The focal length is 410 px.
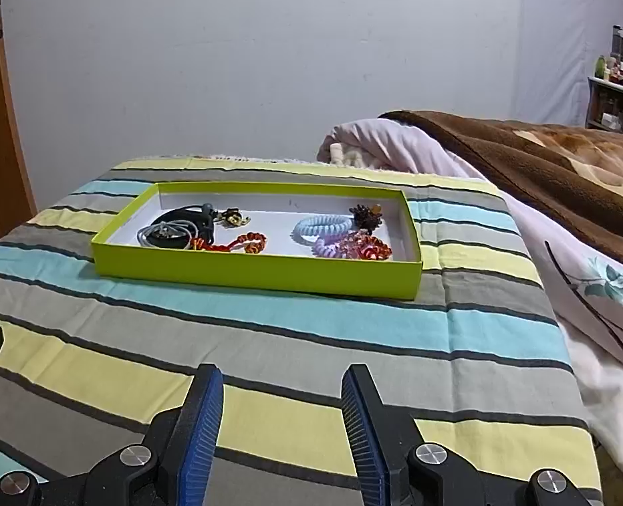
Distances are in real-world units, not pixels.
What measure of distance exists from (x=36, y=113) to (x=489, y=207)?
55.47 inches

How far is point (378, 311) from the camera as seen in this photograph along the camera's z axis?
12.01 inches

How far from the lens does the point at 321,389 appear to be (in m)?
0.24

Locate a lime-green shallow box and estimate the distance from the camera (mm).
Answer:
[256, 273], 315 mm

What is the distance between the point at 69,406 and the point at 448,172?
626 millimetres

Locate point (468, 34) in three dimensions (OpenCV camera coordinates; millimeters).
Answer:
(686, -940, 1501)

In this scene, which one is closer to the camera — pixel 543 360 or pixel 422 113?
pixel 543 360

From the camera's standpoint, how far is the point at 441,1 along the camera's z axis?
4.571 feet

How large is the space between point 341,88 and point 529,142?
88.1 centimetres

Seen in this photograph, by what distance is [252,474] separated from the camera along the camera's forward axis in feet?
0.61

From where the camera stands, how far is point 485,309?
0.30 metres

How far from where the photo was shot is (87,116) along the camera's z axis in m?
1.21

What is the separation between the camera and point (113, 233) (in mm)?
359

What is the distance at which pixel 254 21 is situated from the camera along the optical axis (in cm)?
124.2

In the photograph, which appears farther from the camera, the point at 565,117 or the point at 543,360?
the point at 565,117

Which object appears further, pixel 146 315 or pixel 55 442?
pixel 146 315

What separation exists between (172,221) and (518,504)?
0.36 metres

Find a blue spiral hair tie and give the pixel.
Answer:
(324, 228)

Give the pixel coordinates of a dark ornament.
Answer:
[366,215]

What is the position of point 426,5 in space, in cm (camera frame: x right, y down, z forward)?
(47.7, -98.9, 138.9)

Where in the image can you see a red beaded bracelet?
(240, 243)
